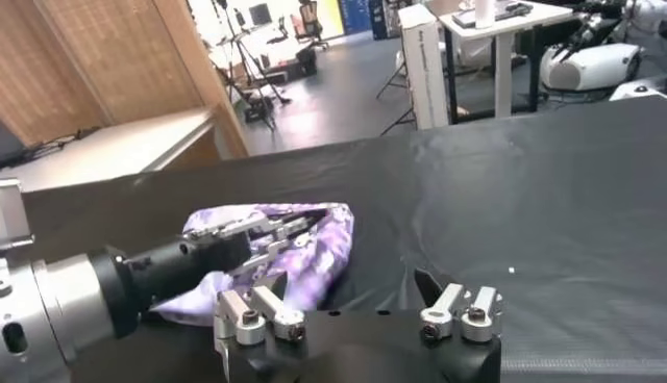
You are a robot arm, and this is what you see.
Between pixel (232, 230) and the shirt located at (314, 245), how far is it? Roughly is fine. Estimated: 0.10 metres.
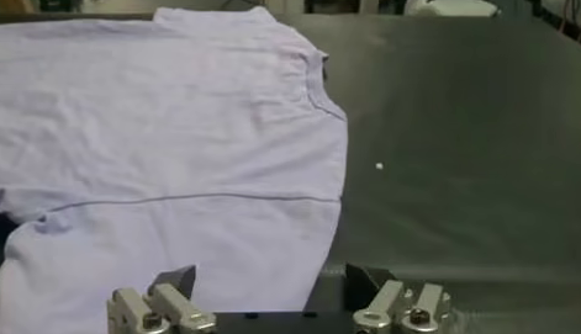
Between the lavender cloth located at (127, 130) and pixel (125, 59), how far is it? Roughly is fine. Estimated: 0.16 metres.
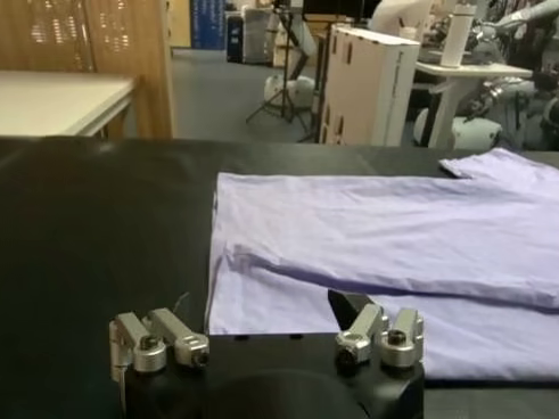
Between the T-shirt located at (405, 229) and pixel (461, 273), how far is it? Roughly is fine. Estimated: 0.07 metres.
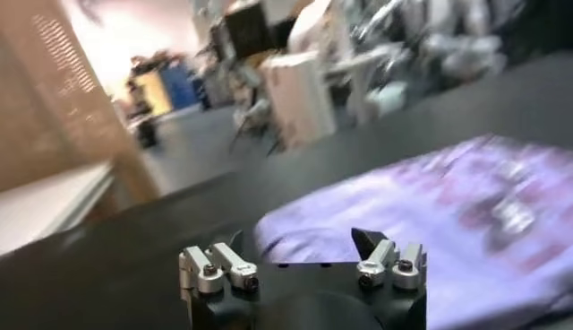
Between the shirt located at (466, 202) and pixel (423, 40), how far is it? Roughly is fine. Estimated: 1.56 metres.
